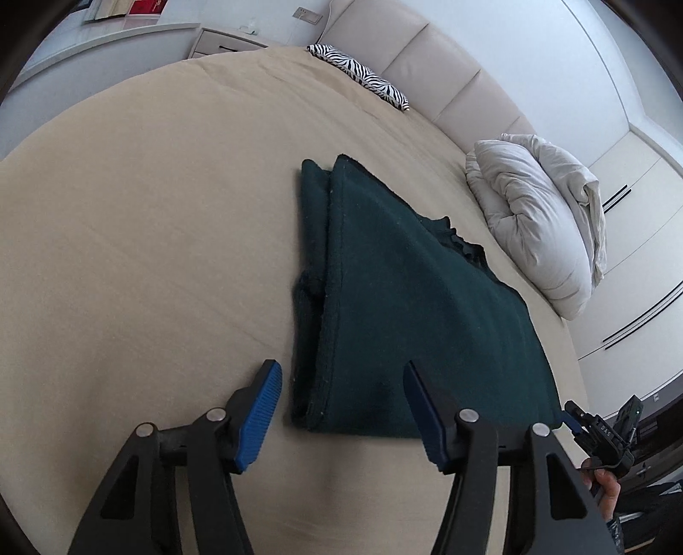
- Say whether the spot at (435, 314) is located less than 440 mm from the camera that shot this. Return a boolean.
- true
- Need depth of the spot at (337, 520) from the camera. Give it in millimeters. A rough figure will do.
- 96 mm
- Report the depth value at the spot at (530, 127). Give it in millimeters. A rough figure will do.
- 1200 mm
